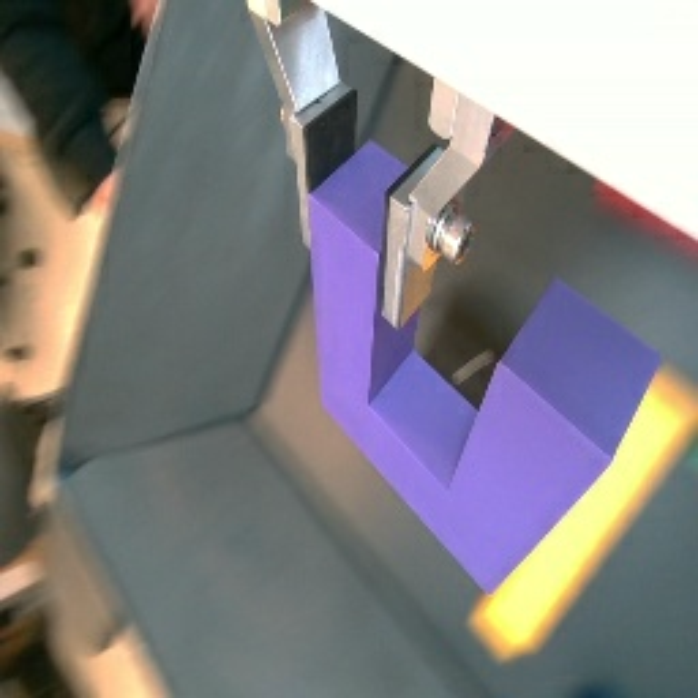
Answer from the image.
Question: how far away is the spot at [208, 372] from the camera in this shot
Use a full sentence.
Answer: In this image, the depth of the spot at [208, 372] is roughly 49.5 cm.

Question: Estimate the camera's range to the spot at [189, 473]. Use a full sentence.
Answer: From the viewpoint of this photo, the spot at [189, 473] is 50.3 cm away.

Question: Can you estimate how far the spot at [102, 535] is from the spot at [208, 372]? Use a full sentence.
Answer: The distance separating the spot at [208, 372] and the spot at [102, 535] is roughly 17.8 cm.

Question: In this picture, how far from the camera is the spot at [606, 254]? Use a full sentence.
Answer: The range from the camera to the spot at [606, 254] is 34.7 cm.

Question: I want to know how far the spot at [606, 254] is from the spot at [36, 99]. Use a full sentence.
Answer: Going straight from the spot at [606, 254] to the spot at [36, 99] covers 87.2 cm.

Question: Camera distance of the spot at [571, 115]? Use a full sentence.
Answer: Looking through the camera, the spot at [571, 115] is about 6.5 cm away.

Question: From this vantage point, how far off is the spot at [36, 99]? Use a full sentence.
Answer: Seen from the camera, the spot at [36, 99] lies at a depth of 72.4 cm.

